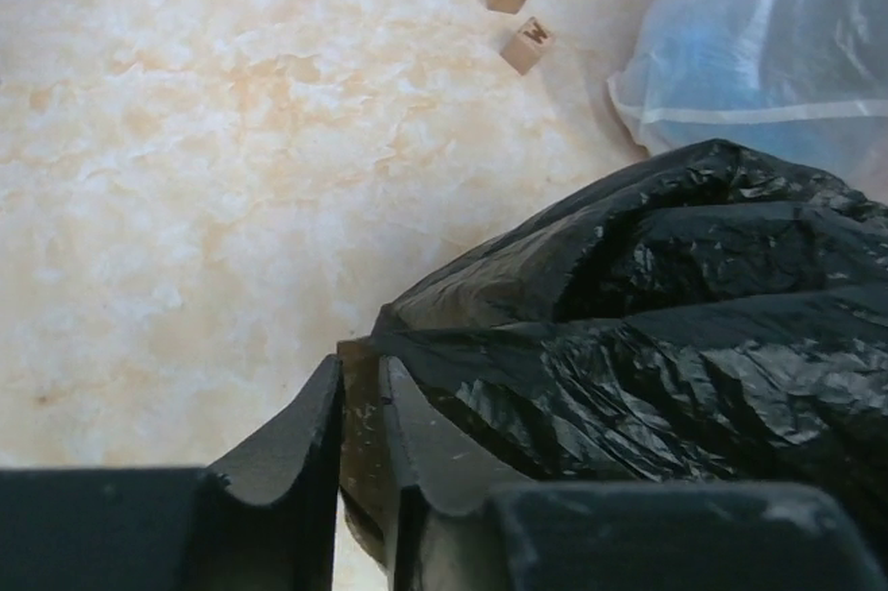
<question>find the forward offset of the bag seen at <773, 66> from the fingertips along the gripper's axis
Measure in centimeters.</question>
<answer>29.6 cm</answer>
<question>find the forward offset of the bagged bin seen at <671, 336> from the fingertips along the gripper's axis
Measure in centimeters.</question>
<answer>1.3 cm</answer>
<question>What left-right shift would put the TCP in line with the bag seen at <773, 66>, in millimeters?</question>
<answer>284 mm right</answer>
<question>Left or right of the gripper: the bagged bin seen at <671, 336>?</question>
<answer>right</answer>
